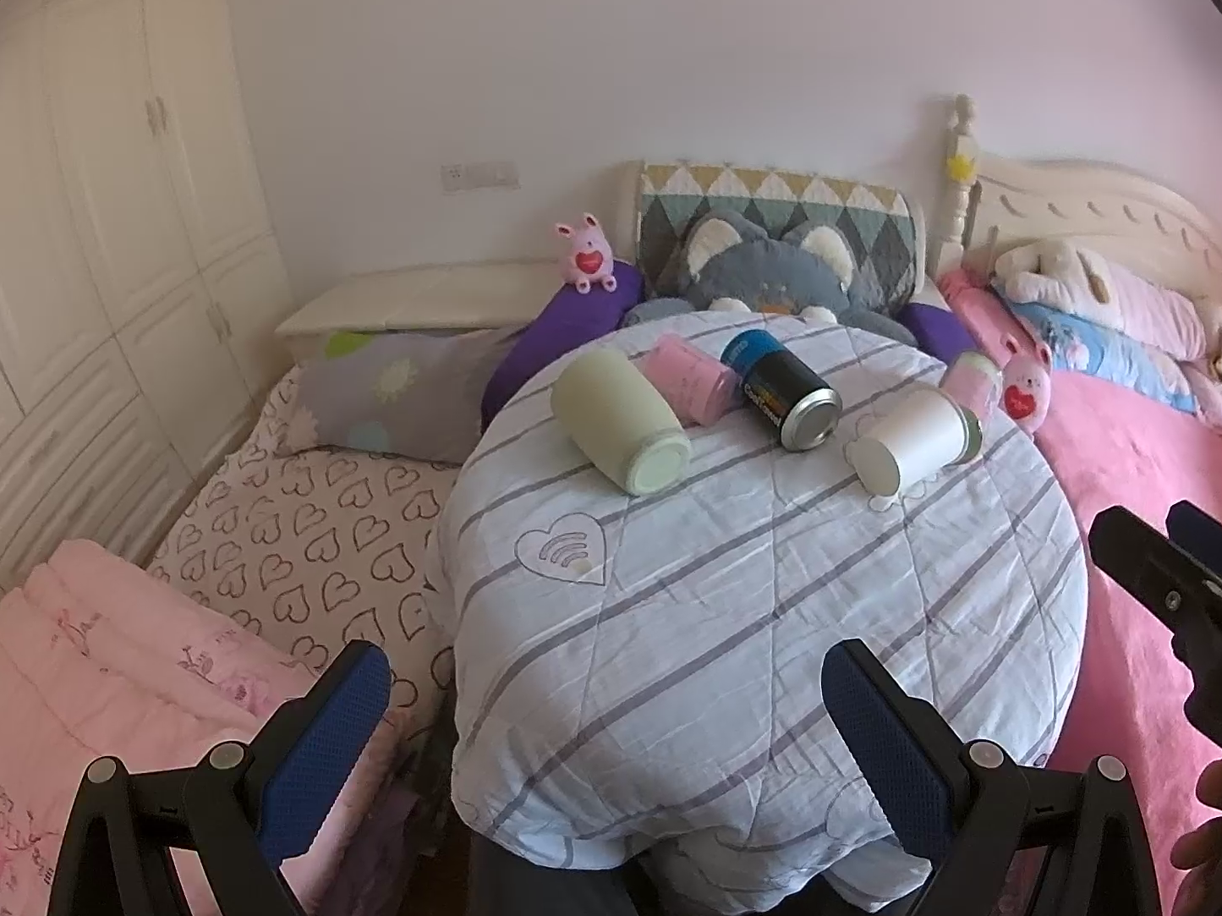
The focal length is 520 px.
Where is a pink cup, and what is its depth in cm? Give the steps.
Location: (691, 381)
Endpoints: (652, 348), (725, 411)
Size in pixels = √((725 - 652)² + (411 - 348)²) = 96 px
Actual size ≈ 8.2 cm
Distance from the camera = focal length · actual size / size in pixels = 520 · 8.2 / 96 = 44.4 cm
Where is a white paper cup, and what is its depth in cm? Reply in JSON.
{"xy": [926, 436], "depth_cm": 34.5}
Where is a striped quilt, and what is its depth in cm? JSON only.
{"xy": [639, 649], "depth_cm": 29.9}
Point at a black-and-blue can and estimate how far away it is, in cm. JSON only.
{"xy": [804, 408], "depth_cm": 38.5}
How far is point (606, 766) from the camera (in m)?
0.268
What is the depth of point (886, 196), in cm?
95.4
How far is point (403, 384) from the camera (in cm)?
109.1
